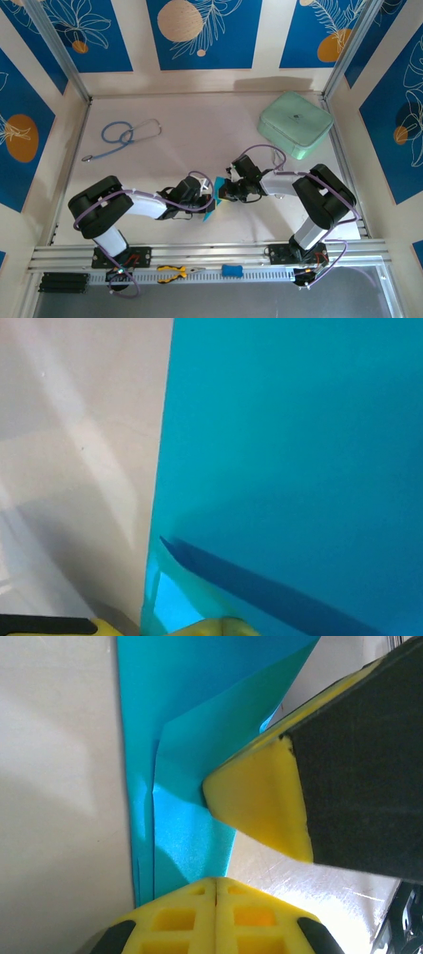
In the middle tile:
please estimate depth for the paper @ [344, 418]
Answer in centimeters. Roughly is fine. 6 cm
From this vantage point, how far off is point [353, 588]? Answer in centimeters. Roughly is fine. 6 cm
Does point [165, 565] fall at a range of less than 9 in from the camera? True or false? true
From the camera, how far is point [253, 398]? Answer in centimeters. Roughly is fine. 7 cm
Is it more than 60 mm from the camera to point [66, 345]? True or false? true
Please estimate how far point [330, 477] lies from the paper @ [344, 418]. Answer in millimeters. 10 mm
